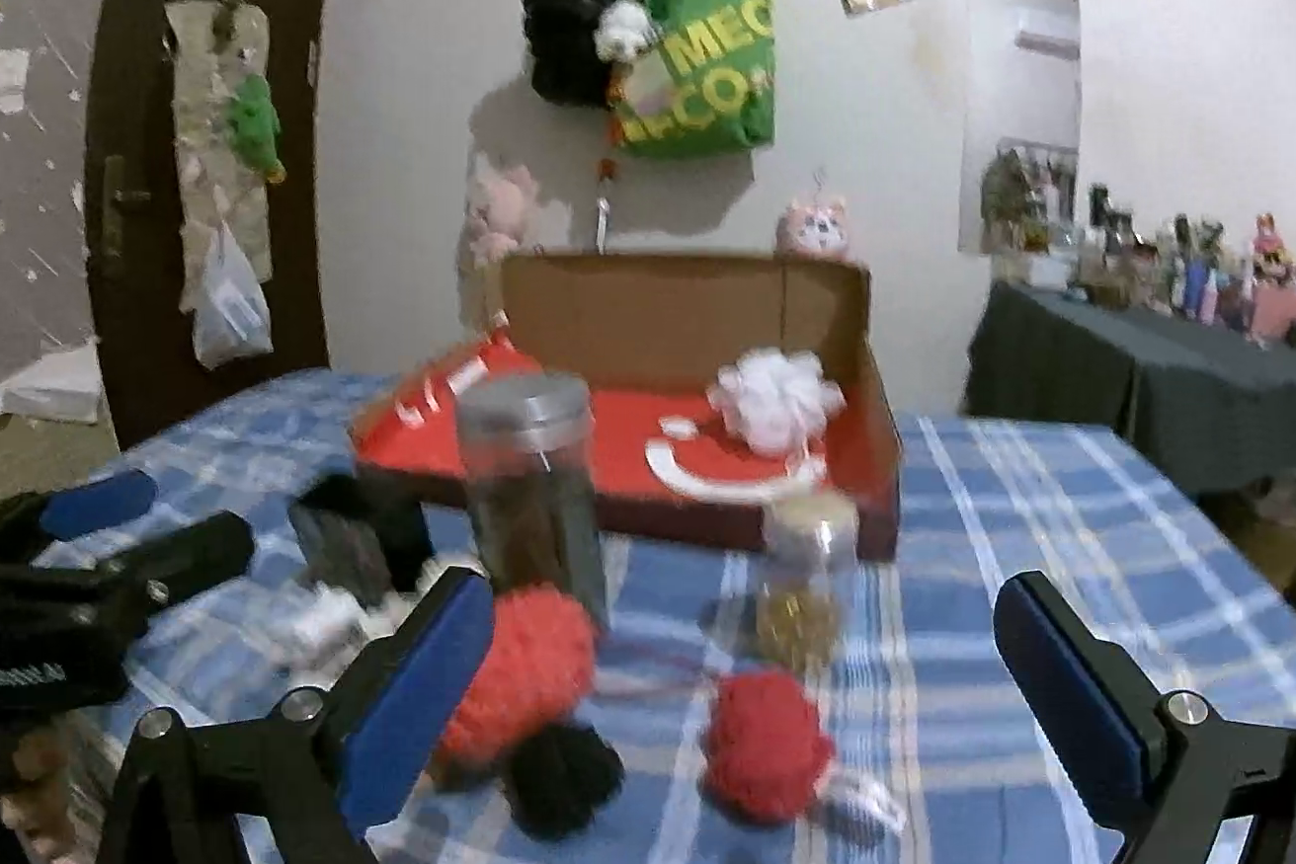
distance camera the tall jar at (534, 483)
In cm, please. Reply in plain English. The tall jar at (534, 483) sits 22.7cm from the camera.
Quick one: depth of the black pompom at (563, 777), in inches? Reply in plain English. From the lens, the black pompom at (563, 777) is about 6.7in away.
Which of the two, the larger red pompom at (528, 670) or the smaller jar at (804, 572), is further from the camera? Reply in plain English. Ranking the larger red pompom at (528, 670) and the smaller jar at (804, 572) by depth, the farther comes out as the smaller jar.
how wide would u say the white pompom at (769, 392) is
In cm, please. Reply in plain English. Side to side, the width of the white pompom at (769, 392) is about 9.2cm.
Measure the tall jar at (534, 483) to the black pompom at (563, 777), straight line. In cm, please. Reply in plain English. The tall jar at (534, 483) and the black pompom at (563, 777) are 11.2cm apart.
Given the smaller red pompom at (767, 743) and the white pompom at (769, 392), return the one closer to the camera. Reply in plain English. Weighing the smaller red pompom at (767, 743) against the white pompom at (769, 392) for camera distance, the nearer is the smaller red pompom.
